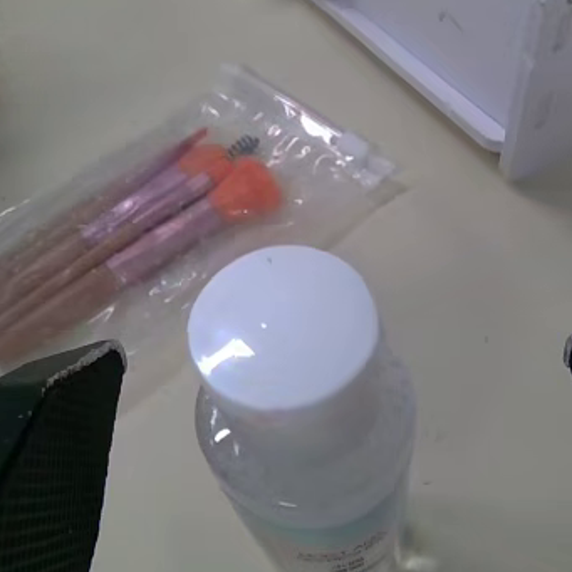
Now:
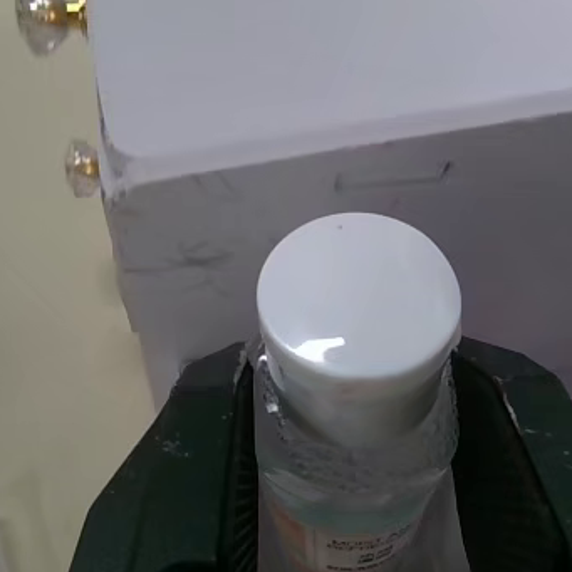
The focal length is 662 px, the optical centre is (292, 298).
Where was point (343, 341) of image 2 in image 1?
moved
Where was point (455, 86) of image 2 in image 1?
out of view
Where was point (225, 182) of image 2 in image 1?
out of view
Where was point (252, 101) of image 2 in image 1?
out of view
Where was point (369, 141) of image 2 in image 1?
out of view
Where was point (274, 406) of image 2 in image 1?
on the gripper
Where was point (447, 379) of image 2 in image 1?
on the gripper
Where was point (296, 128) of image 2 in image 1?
out of view
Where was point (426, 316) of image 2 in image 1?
moved
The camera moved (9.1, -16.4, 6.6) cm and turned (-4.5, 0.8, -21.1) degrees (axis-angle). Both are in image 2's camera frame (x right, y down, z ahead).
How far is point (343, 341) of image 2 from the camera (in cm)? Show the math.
Same point in image 1: it moved, so can't triangulate
Depth ≈ 6.7 cm
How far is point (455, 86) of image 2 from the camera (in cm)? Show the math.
Same point in image 1: out of view, so can't triangulate
Depth ≈ 10.6 cm
